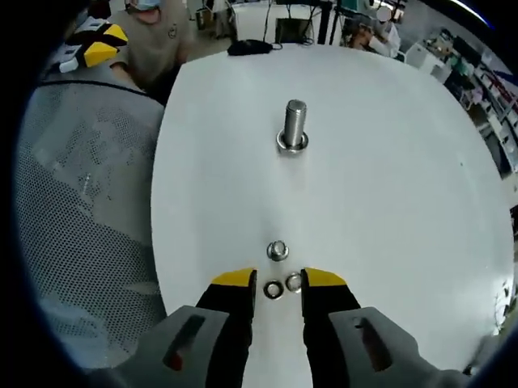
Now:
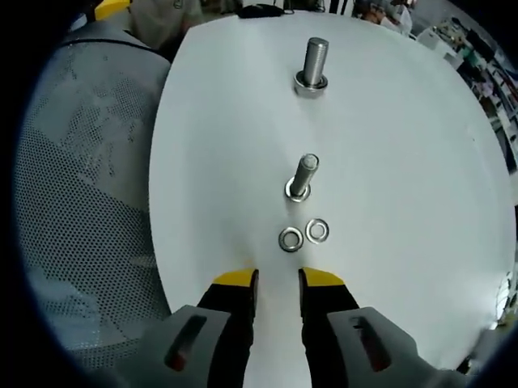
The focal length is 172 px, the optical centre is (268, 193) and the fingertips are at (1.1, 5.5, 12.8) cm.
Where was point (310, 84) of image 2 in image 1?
[291, 145]
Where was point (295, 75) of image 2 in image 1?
[277, 136]
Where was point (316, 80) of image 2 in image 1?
[296, 141]
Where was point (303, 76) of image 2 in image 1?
[284, 138]
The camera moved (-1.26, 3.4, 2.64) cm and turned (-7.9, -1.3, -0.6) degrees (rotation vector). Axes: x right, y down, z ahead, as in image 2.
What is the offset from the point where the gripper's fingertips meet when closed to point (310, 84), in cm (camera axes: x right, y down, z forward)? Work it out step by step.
In image 1: (291, 145)
Lens distortion: too large to triangulate
Depth by eye ≈ 14.6 cm
Right of the camera ≈ 4.3 cm
Down from the camera ≈ -11.2 cm
Offset = (right, down, depth) - fingertips = (4.3, -11.2, 14.6) - (1.1, 5.5, 12.8) = (3.2, -16.7, 1.8) cm
Between the fingers? no
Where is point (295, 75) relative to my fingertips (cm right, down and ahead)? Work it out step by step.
In image 1: (277, 136)
Lens distortion: too large to triangulate
Depth by eye ≈ 15.0 cm
Right of the camera ≈ 2.9 cm
Down from the camera ≈ -12.7 cm
Offset = (right, down, depth) - fingertips = (2.9, -12.7, 15.0) - (1.1, 5.5, 12.8) = (1.8, -18.2, 2.2) cm
Between the fingers? no
